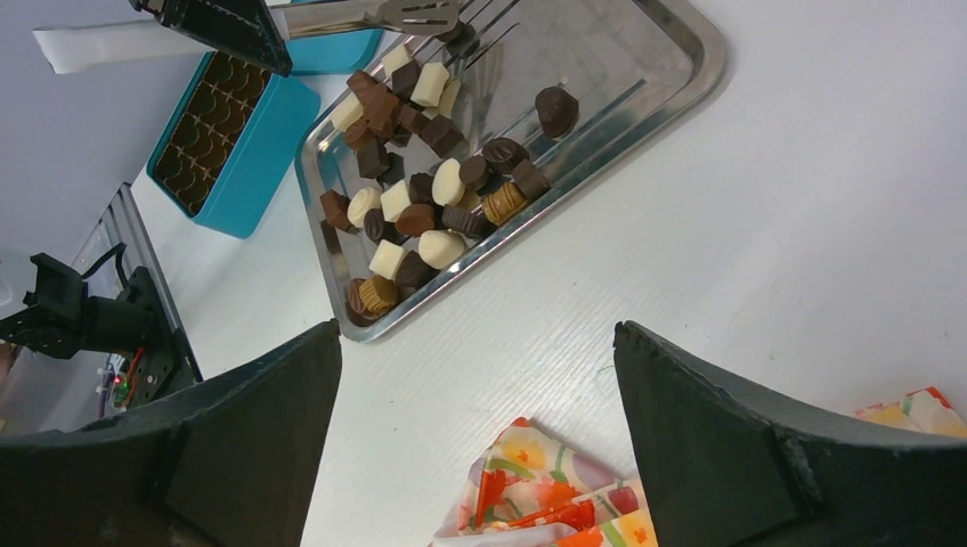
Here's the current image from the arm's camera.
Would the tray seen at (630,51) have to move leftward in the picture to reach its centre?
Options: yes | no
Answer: yes
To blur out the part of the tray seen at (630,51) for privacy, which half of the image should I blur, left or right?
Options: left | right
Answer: right
